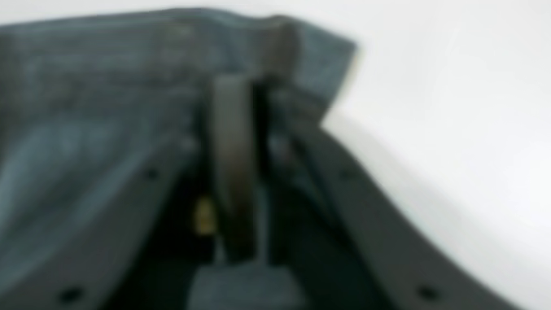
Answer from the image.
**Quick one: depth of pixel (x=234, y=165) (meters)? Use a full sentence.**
Measured from the camera, pixel (x=234, y=165) is 0.095 m away.

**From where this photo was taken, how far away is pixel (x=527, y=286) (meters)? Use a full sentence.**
The camera is separated from pixel (x=527, y=286) by 0.132 m.

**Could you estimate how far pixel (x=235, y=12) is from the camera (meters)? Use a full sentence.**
The depth of pixel (x=235, y=12) is 0.106 m.

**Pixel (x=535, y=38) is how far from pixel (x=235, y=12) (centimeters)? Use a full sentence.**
The vector from pixel (x=235, y=12) to pixel (x=535, y=38) has a length of 7.0 cm.

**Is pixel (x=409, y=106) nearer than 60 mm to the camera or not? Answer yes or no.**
No.

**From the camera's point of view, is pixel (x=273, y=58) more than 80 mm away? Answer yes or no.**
Yes.

